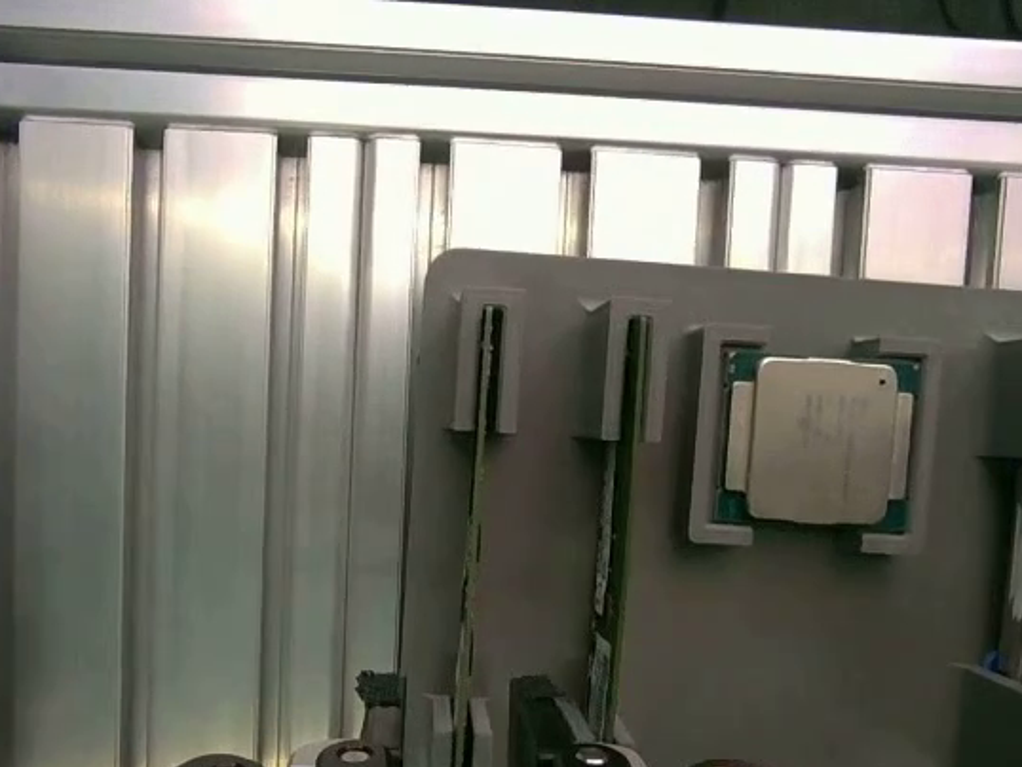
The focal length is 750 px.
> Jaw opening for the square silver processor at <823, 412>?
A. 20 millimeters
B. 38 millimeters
B.
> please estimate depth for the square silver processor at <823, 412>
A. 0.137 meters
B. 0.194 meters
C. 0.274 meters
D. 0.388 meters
B.
